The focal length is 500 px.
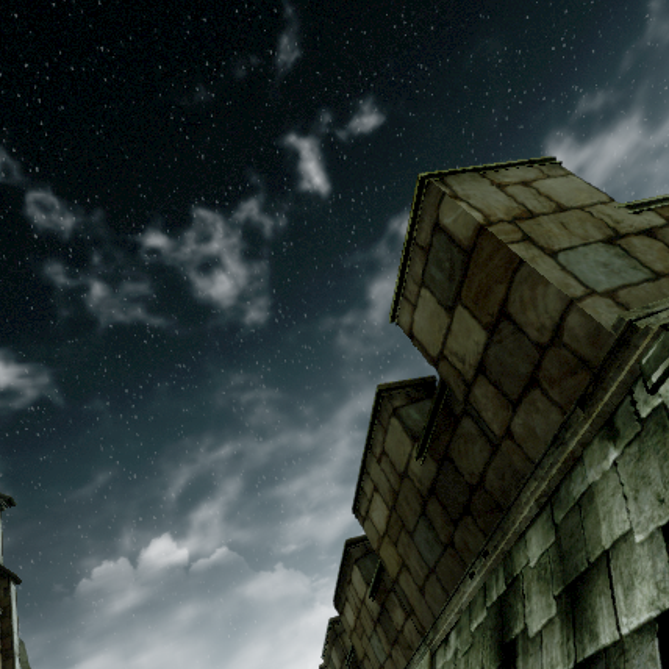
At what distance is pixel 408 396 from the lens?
5161mm

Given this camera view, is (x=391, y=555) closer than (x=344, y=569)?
Yes

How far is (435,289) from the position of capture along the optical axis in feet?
12.3

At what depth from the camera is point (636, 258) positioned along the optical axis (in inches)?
118

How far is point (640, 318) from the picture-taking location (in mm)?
2302

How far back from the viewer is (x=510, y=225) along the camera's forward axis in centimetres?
313

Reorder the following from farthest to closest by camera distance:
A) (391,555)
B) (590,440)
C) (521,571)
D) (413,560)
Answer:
(391,555) > (413,560) > (521,571) > (590,440)

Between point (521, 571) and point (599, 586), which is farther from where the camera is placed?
point (521, 571)

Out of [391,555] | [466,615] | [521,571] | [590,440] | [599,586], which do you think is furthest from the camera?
[391,555]

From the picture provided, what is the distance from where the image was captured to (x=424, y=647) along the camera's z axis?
568cm

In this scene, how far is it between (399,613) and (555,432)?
4.53 meters

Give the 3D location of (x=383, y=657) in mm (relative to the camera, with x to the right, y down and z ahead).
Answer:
(763, 4843, 7384)

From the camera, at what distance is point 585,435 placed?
2474mm

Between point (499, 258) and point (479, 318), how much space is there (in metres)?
0.48

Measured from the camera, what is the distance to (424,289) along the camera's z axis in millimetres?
3881

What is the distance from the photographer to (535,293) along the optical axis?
2823 mm

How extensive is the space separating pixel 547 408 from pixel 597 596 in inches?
43.9

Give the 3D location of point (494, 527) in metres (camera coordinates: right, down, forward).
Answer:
(1.25, 1.49, 3.75)

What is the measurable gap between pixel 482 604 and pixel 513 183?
3.15 meters

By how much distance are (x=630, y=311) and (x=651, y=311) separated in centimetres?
10

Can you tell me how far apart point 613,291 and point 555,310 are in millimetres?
359

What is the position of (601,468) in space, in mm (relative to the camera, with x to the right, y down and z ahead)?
(1264, 630, 2268)

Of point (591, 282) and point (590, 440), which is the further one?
point (591, 282)
